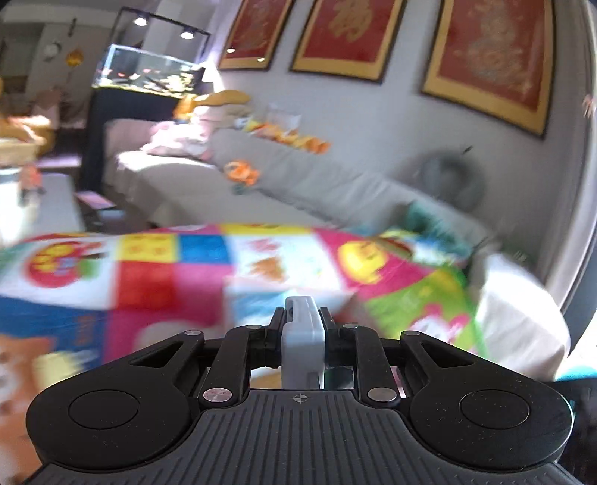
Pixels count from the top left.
Where in the image do you see the grey block, and how far from the camera (in m)?
=> (x=303, y=336), 0.10m
From the camera, how far is point (x=381, y=35) in m? Just the number.
=> 1.19
